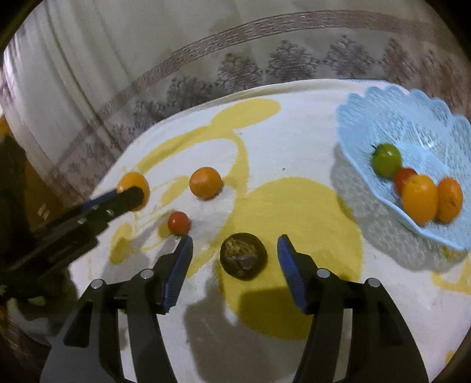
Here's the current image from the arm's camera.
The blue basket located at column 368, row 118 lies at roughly 15.5 centimeters from the camera.
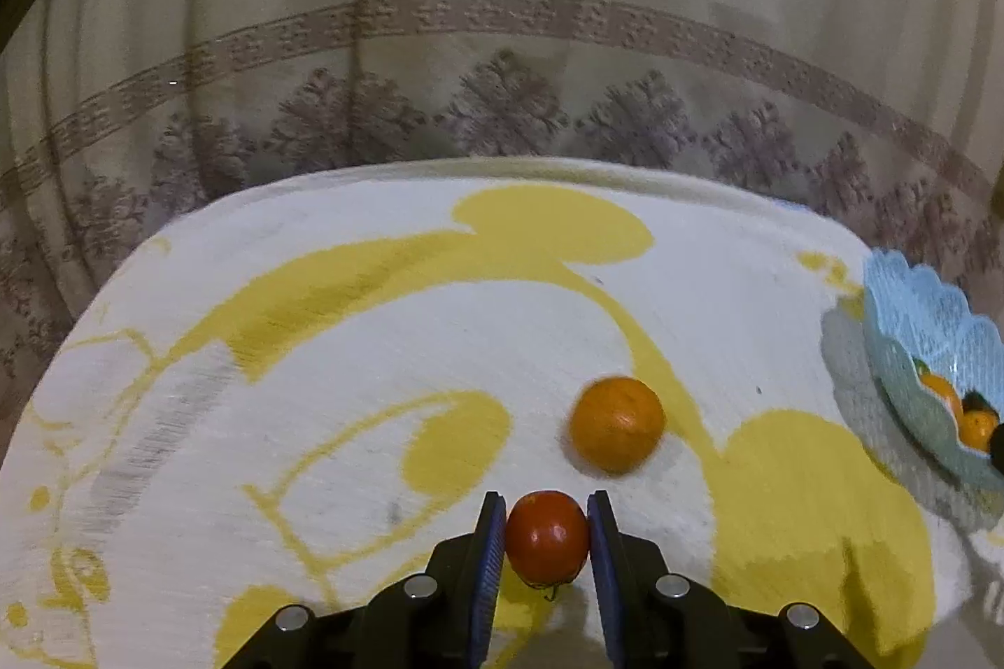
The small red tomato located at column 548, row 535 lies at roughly 10.8 centimeters from the camera.
